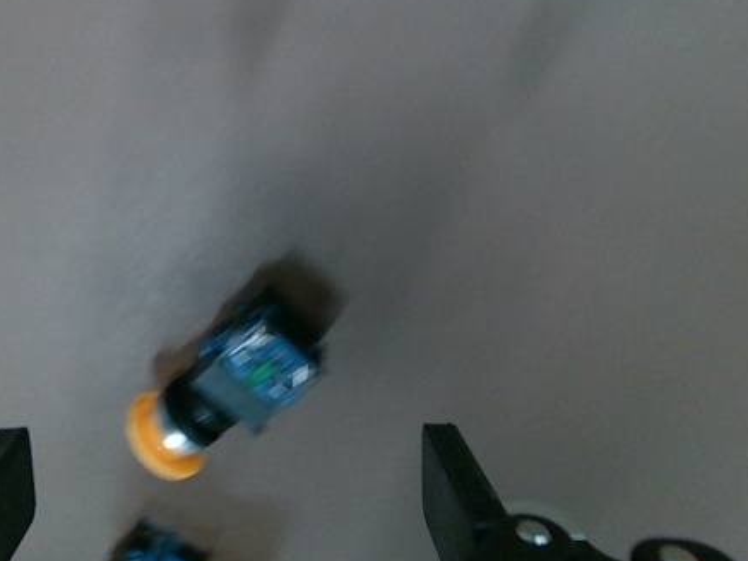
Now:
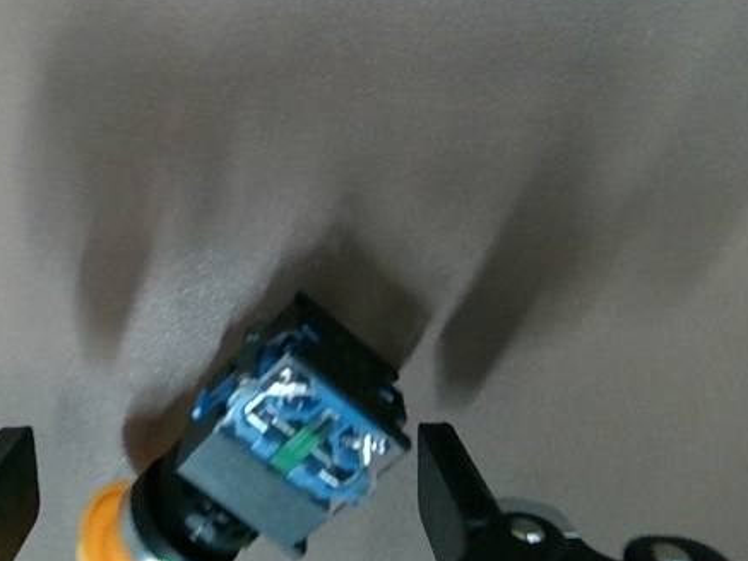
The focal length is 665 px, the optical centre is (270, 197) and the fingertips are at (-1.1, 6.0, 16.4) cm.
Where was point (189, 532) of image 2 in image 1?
[196, 418]
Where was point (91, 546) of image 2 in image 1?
[134, 425]
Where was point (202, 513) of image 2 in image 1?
[204, 408]
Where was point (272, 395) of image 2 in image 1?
[249, 344]
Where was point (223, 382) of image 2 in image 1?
[220, 334]
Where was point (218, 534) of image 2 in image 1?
[213, 420]
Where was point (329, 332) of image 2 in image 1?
[286, 308]
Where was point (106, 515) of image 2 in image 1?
[145, 408]
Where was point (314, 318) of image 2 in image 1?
[277, 300]
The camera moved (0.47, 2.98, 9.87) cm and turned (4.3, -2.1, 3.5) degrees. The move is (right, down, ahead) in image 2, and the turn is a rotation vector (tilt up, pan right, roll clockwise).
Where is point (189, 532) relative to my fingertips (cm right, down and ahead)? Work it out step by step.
Match in image 1: (196, 418)
Lens distortion: small
With the camera's turn undone = (196, 418) rotated by (-4.3, 2.1, -3.5) degrees = (234, 478)
Shift in y = 478 - 532 = -54 px
Pixels from centre = 478 - 197 = 281 px
Depth = (focal length * move down - pixels from centre * move ahead) / shift = (665 * 2.98 - 281 * 9.87) / (-54) = (1981.7 - 2773.47) / (-54) = -791.77 / (-54) = 14.7 cm
Right of the camera = (x - centre x) * depth / focal length = (189 - 270) * 14.7 / 665 = -1.8 cm
Down from the camera = (y - centre y) * depth / focal length = (532 - 197) * 14.7 / 665 = 7.4 cm
Offset = (right, down, depth) - fingertips = (-1.8, 7.4, 14.7) - (-1.1, 6.0, 16.4) = (-0.7, 1.4, -1.7) cm
Between the fingers? maybe
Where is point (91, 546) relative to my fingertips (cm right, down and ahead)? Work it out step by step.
Match in image 1: (134, 425)
Lens distortion: small
With the camera's turn undone = (134, 425) rotated by (-4.3, 2.1, -3.5) degrees = (172, 488)
Shift in x = 172 - 91 = 81 px
Pixels from centre = 172 - 270 = -98 px
Depth = (focal length * move right - pixels from centre * move ahead) / shift = (665 * 0.47 - (-98) * 9.87) / 81 = (312.55 - (-967.26)) / 81 = 1279.81 / 81 = 15.8 cm
Right of the camera = (x - centre x) * depth / focal length = (91 - 270) * 15.8 / 665 = -4.3 cm
Down from the camera = (y - centre y) * depth / focal length = (546 - 197) * 15.8 / 665 = 8.3 cm
Offset = (right, down, depth) - fingertips = (-4.3, 8.3, 15.8) - (-1.1, 6.0, 16.4) = (-3.2, 2.3, -0.6) cm
Between the fingers? no
